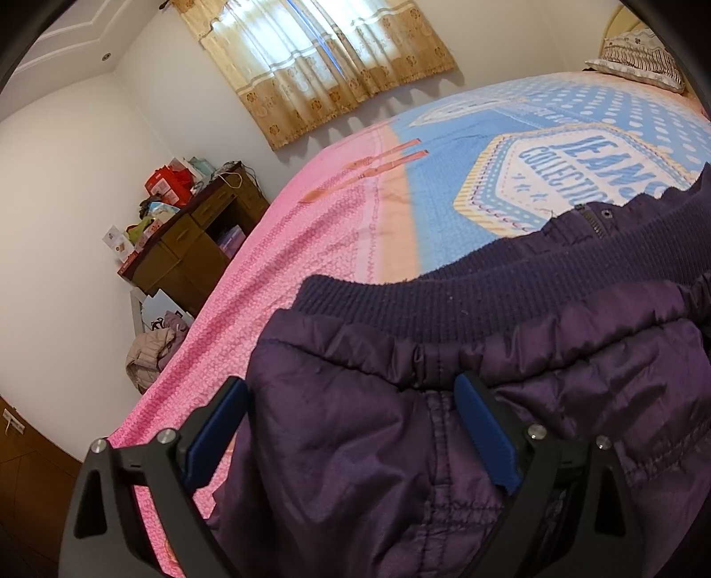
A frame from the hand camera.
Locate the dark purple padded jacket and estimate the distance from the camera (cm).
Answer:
(355, 435), 9.6 cm
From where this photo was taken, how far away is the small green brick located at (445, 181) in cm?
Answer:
I don't see any small green brick in this image.
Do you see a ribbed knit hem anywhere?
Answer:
yep
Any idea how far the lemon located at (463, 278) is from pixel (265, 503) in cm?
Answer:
The camera can't see the lemon from here.
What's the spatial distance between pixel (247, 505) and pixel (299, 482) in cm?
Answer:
3.5 cm
